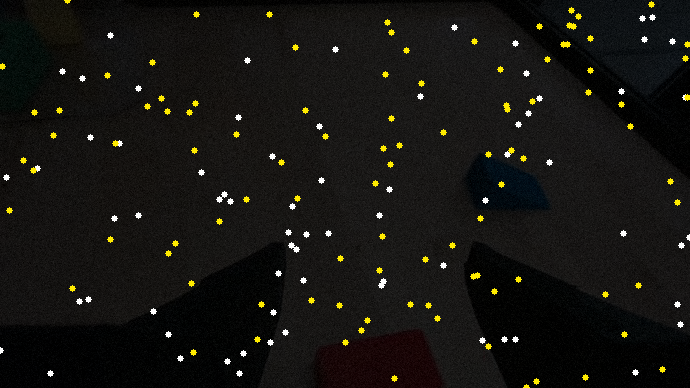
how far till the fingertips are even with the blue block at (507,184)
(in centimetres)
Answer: 13
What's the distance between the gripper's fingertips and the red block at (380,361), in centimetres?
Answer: 8
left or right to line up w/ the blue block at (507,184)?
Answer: right
